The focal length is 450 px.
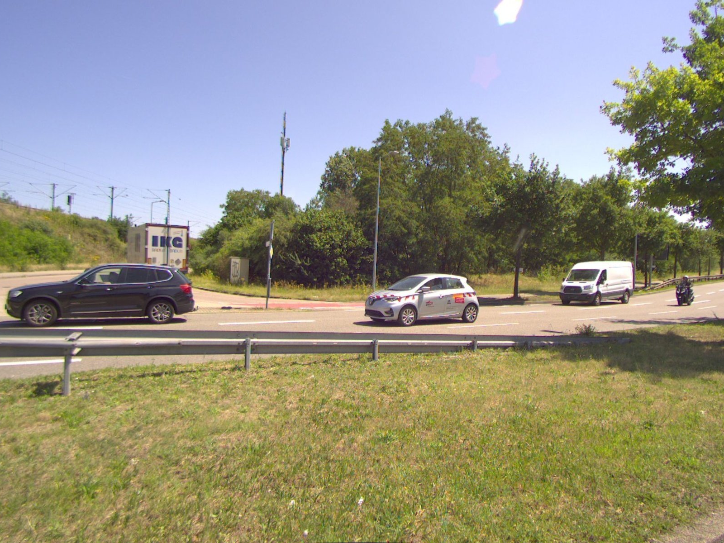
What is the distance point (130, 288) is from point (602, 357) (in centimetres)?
1164

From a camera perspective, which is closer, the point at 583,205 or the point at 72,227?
the point at 583,205

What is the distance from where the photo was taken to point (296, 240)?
104ft

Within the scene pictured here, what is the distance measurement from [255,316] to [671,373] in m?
11.1

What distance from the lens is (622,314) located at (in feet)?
55.3

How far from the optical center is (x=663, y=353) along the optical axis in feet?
26.3

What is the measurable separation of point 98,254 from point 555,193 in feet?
162

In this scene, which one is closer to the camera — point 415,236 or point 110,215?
point 415,236

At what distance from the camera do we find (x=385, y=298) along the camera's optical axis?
1390 centimetres

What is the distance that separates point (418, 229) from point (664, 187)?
79.2 ft

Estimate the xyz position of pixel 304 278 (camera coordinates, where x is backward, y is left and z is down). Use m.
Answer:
(-31.64, 4.09, 0.44)

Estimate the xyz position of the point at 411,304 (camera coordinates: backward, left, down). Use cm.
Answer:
(-1343, -148, 97)

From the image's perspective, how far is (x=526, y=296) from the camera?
27265mm

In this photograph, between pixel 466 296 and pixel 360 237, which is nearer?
pixel 466 296

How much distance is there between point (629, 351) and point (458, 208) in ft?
86.4

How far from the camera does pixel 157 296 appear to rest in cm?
1274

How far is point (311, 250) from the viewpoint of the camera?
31.1 meters

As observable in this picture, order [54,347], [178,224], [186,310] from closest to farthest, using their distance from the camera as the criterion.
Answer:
1. [54,347]
2. [186,310]
3. [178,224]

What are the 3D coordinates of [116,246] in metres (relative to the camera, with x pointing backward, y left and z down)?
(-57.80, 31.61, -3.07)

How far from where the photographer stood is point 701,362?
7.09m

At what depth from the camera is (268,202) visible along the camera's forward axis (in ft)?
143

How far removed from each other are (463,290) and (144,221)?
2167 cm

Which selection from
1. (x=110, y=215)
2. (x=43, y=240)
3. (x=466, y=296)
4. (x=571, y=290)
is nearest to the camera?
(x=466, y=296)
